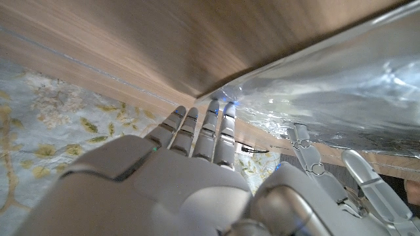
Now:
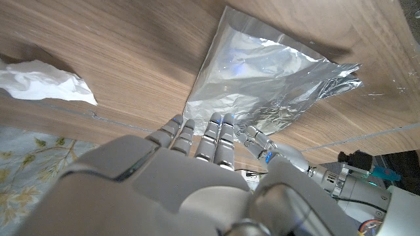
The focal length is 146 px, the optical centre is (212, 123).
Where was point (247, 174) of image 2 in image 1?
[242, 149]
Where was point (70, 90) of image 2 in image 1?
out of view
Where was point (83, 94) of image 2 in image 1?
out of view
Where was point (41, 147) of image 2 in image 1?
out of view
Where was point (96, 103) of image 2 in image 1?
out of view
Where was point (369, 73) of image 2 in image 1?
out of view
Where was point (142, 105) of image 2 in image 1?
[67, 9]
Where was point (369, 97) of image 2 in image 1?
out of view
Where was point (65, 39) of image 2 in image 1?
out of view
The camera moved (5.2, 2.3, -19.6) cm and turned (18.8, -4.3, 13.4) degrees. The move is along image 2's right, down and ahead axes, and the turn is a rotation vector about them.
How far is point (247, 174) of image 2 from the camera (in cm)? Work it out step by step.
Match in image 1: (242, 149)
Lens distortion: small
With the camera's turn undone = (242, 149) rotated by (-18.8, 4.3, -13.4) degrees = (270, 194)
Parallax in x = 270 - 247 = 23 px
Pixels from centre = 270 - 212 = 58 px
Depth = (focal length · move right - pixels from centre · move ahead) / parallax = (146 · 5.2 - 58 · (-19.6)) / 23 = (759.2 - (-1136.8)) / 23 = 1896 / 23 = 82.4 cm
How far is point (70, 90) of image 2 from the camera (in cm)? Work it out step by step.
Match in image 1: out of view, so can't triangulate
Depth ≈ 23.7 cm
